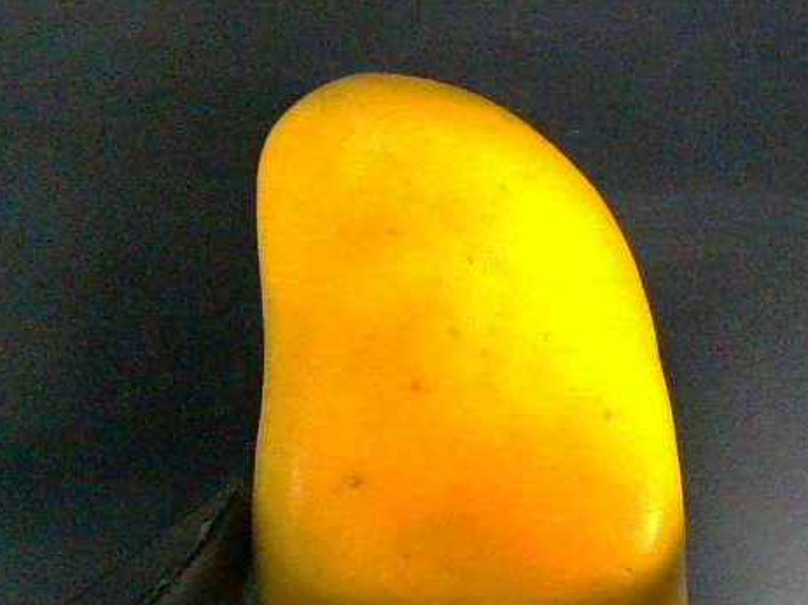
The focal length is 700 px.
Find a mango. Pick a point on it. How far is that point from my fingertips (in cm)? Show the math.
Where the fingertips would meet: at (522, 494), depth ~ 10.0 cm
Mango: at (467, 418), depth ~ 7.9 cm
Ahead = object depth - fingertip depth = 7.9 - 10.0 = -2.1 cm
Right of the fingertips ~ -0.8 cm
Down from the fingertips ~ -1.3 cm
Straight-line distance = sqrt(ahead**2 + right**2 + down**2) = sqrt((-2.1)**2 + (-0.8)**2 + (-1.3)**2) = 2.6 cm
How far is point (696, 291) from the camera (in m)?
0.143
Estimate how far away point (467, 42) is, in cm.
14.6
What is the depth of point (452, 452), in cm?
7.9
